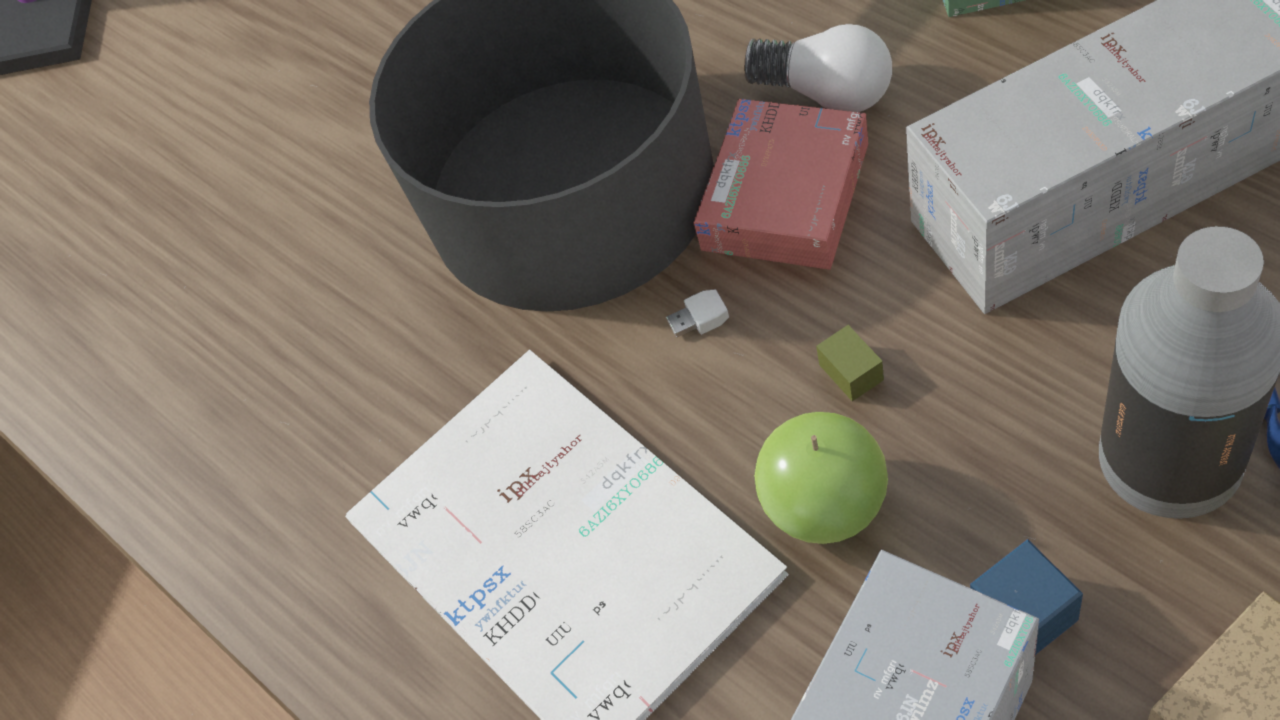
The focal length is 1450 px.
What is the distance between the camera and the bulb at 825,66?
Somewhere near 0.780 meters.
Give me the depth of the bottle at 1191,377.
Depth: 0.562 meters.
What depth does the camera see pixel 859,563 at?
About 0.671 meters.
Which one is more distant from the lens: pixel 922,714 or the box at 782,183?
Farther: the box at 782,183
